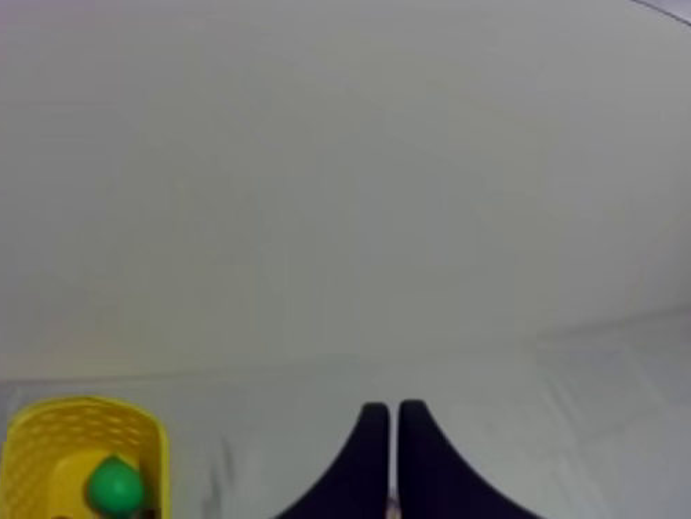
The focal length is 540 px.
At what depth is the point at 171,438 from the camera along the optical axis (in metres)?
0.622

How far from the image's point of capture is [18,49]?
0.373 meters

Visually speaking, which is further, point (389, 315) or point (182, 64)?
point (389, 315)

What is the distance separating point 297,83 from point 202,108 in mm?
89

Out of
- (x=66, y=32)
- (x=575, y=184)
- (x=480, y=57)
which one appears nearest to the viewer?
(x=66, y=32)

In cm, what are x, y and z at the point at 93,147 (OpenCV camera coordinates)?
(-23.9, -10.5, 45.5)

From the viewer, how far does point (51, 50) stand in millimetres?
384

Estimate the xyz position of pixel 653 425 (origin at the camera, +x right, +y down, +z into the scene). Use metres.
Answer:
(0.504, 0.276, 0.745)

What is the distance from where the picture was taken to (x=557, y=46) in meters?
0.486

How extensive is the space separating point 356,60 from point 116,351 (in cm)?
45.2

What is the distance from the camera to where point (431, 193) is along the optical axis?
0.578 meters

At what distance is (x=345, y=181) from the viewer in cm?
54.3

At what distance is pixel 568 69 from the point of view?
0.506 meters

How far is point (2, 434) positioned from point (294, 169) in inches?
20.09

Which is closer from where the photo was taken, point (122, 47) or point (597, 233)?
point (122, 47)

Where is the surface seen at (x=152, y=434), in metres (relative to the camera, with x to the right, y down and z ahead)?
(-0.215, 0.191, 0.540)

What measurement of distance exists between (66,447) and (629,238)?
0.814 m

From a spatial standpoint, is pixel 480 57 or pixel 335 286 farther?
pixel 335 286

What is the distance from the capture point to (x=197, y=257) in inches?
22.23

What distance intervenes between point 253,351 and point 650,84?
1.970 ft

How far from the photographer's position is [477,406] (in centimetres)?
73.1

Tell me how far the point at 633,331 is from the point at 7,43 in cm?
104.4

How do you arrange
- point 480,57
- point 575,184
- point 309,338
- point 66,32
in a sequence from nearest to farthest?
point 66,32 < point 480,57 < point 575,184 < point 309,338
